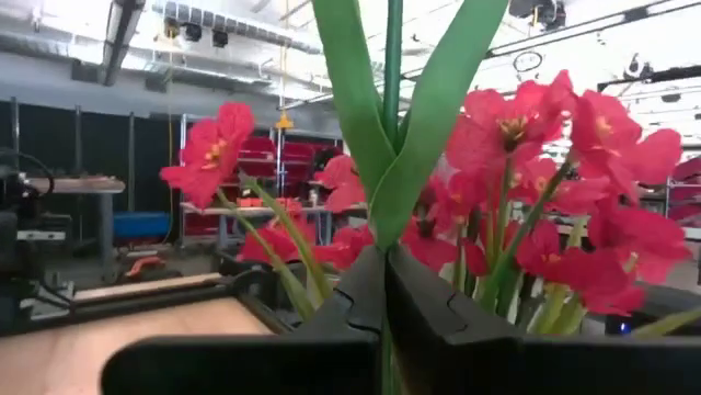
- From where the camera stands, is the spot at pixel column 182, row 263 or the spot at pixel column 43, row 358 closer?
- the spot at pixel column 43, row 358
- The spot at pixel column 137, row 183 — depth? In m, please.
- 3.84 m
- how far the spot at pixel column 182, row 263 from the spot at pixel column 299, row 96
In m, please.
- 2.56 m
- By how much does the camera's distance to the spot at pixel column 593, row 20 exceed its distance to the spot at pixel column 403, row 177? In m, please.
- 3.17 m
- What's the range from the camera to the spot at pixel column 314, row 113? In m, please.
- 4.84 m
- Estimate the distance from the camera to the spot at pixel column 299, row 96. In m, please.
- 4.74 m
